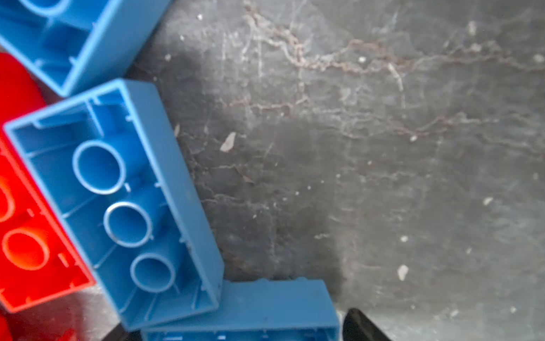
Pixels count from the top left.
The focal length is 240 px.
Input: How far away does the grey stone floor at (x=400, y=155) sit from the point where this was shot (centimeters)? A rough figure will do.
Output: Approximately 9 cm.
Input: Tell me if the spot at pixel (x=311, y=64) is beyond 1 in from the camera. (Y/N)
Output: Y.
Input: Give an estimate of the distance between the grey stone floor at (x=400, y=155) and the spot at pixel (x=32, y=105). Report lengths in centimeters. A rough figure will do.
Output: Somewhere around 12 cm.
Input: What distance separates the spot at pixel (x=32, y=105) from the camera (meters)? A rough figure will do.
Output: 0.06 m.
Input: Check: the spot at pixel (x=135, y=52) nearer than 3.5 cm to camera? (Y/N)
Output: N.
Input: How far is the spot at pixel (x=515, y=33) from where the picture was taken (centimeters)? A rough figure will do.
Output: Roughly 8 cm from the viewpoint.
